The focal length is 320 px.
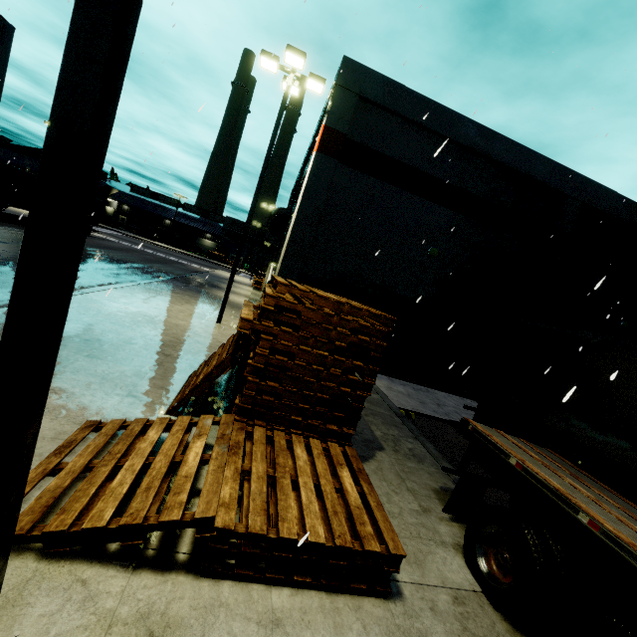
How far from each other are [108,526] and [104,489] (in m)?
0.79

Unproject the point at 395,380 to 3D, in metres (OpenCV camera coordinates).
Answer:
(3.33, 2.69, 13.77)

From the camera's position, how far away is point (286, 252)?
12.5 meters

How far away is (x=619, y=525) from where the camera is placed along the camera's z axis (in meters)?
3.52

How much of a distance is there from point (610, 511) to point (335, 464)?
3336 millimetres

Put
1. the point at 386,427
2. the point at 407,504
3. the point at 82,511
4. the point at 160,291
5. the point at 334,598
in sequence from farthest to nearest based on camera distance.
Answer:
the point at 160,291
the point at 386,427
the point at 407,504
the point at 334,598
the point at 82,511

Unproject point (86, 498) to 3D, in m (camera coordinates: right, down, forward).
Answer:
(-2.15, 1.66, 2.95)

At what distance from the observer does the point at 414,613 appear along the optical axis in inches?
128

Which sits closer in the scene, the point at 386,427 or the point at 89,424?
the point at 89,424

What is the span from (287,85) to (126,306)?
9.79 metres

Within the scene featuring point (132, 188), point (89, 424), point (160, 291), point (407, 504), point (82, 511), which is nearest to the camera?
point (82, 511)

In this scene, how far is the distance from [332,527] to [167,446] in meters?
2.12

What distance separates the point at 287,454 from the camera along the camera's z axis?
4.31m

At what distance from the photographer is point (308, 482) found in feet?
12.7

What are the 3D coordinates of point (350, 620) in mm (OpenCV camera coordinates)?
(302, 2819, 2973)

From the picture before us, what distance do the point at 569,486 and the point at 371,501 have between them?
2.66m

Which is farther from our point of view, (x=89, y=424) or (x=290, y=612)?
(x=89, y=424)

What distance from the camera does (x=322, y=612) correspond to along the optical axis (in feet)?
9.71

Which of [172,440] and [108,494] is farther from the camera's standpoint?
[172,440]

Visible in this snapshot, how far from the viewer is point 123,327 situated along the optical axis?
8.66m

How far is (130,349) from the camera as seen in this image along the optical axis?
24.2 feet

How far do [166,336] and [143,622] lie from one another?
751cm

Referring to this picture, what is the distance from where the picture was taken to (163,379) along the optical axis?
6453 mm
